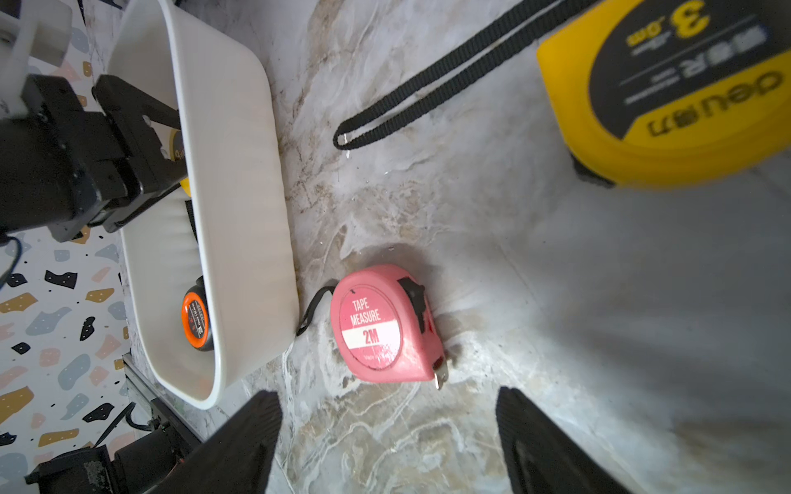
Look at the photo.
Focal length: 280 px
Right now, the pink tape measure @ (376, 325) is 5 centimeters from the gripper tips.
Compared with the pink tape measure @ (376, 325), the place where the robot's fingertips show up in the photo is lower.
